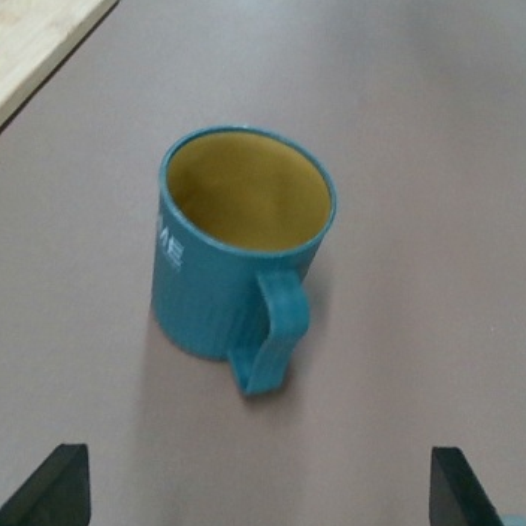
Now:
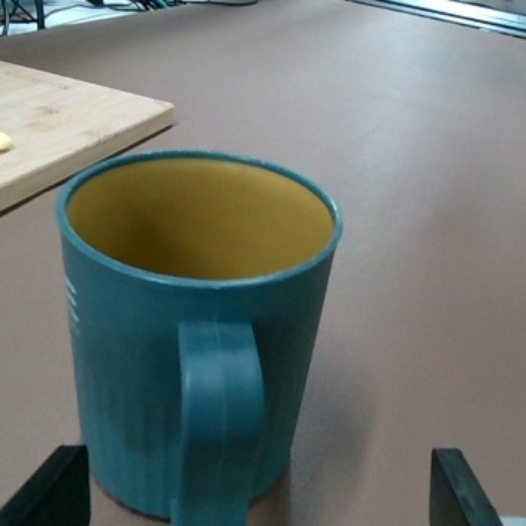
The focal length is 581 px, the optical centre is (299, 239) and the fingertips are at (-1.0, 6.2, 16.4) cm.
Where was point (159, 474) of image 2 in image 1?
[224, 338]
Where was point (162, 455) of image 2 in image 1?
[229, 329]
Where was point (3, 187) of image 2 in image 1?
[9, 98]
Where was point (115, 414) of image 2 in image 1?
[202, 310]
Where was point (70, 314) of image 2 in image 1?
[169, 257]
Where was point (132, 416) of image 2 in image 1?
[214, 312]
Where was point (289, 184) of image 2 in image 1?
[299, 158]
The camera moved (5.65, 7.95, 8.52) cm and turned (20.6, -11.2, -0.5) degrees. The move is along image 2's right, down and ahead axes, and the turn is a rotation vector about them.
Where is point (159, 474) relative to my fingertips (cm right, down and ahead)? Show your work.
Match in image 1: (224, 338)
Lens distortion: small
Corrected for the turn = (224, 338) rotated by (-20.6, 11.2, 0.5) degrees = (335, 577)
Disparity in x = 335 - 159 = 176 px
Pixels from centre = 335 - 299 = 36 px
Depth = (focal length * move right - pixels from centre * move ahead) / disparity = (581 * 5.65 - 36 * 8.52) / 176 = (3282.65 - 306.72) / 176 = 2975.93 / 176 = 16.9 cm
Right of the camera = (x - centre x) * depth / focal length = (159 - 299) * 16.9 / 581 = -4.1 cm
Down from the camera = (y - centre y) * depth / focal length = (474 - 239) * 16.9 / 581 = 6.8 cm
From the fingertips = (right, down, depth) - fingertips = (-4.1, 6.8, 16.9) - (-1.0, 6.2, 16.4) = (-3.1, 0.6, 0.5) cm
Between the fingers? maybe
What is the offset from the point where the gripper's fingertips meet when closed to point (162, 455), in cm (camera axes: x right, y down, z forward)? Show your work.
Match in image 1: (229, 329)
Lens distortion: small
Corrected for the turn = (229, 329) rotated by (-20.6, 11.2, 0.5) degrees = (341, 566)
Disparity in x = 341 - 162 = 179 px
Pixels from centre = 341 - 299 = 42 px
Depth = (focal length * move right - pixels from centre * move ahead) / disparity = (581 * 5.65 - 42 * 8.52) / 179 = (3282.65 - 357.84) / 179 = 2924.81 / 179 = 16.3 cm
Right of the camera = (x - centre x) * depth / focal length = (162 - 299) * 16.3 / 581 = -3.8 cm
Down from the camera = (y - centre y) * depth / focal length = (455 - 239) * 16.3 / 581 = 6.1 cm
From the fingertips = (right, down, depth) - fingertips = (-3.8, 6.1, 16.3) - (-1.0, 6.2, 16.4) = (-2.8, -0.1, -0.1) cm
Between the fingers? maybe
